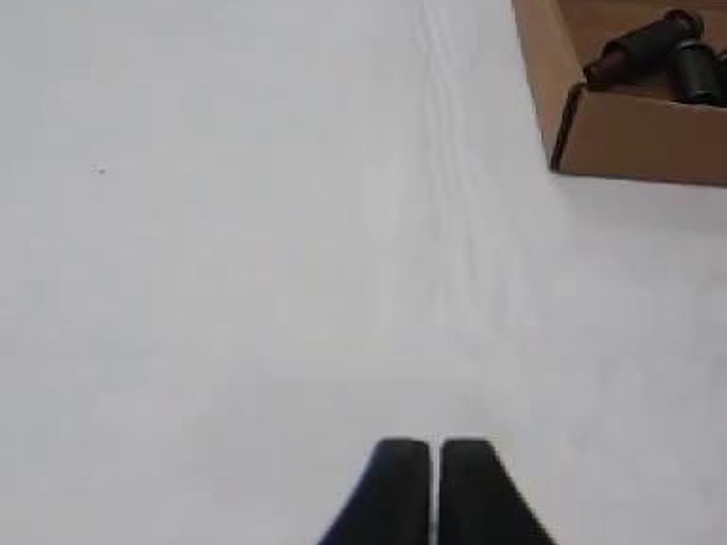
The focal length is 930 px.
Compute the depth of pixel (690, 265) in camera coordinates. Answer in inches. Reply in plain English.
The estimated depth of pixel (690, 265) from the camera is 13 in.
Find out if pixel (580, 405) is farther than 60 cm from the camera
no
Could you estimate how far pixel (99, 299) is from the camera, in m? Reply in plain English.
The camera sees pixel (99, 299) at a depth of 0.28 m.
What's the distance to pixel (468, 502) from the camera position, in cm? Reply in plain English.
From where the picture was taken, pixel (468, 502) is about 10 cm away.
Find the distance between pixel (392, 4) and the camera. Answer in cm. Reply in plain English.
The camera is separated from pixel (392, 4) by 42 cm.
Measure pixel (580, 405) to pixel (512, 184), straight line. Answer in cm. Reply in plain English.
A straight line from pixel (580, 405) to pixel (512, 184) would be 10 cm long.
